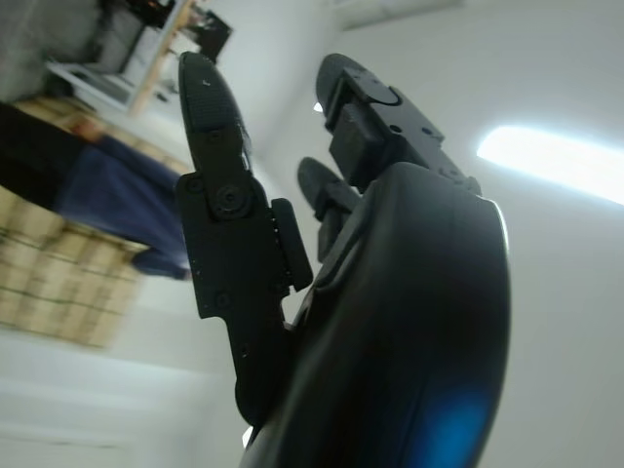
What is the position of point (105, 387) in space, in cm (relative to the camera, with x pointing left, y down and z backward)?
(214.6, 170.3, -315.2)

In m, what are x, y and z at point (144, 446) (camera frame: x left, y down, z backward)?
(1.880, 2.549, -3.425)

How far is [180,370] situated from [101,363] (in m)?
0.81

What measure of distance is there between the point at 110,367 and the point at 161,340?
0.56 metres

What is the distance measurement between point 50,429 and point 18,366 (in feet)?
2.75

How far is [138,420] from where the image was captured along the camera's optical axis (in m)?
3.36

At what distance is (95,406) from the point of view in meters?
3.16

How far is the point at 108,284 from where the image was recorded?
290.3 centimetres

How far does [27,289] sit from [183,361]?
167.8 cm

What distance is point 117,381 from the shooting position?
3.18 metres

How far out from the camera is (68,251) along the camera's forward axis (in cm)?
268.6

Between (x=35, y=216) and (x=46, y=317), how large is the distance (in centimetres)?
102.5

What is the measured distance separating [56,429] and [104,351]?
1.05 metres

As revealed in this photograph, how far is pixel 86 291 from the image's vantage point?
2.85m

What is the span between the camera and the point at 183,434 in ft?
11.77

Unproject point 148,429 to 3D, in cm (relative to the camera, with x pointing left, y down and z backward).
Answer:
(183.0, 234.8, -343.0)

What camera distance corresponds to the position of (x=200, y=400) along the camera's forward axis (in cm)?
355.7

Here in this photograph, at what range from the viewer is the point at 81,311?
2.90m
